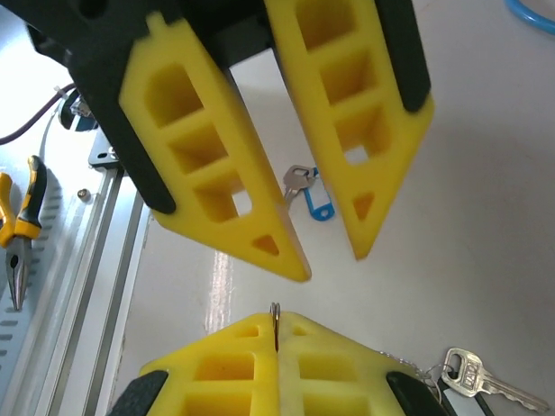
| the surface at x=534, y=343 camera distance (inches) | 8.2 |
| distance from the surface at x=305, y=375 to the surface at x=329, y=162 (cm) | 4.4 |
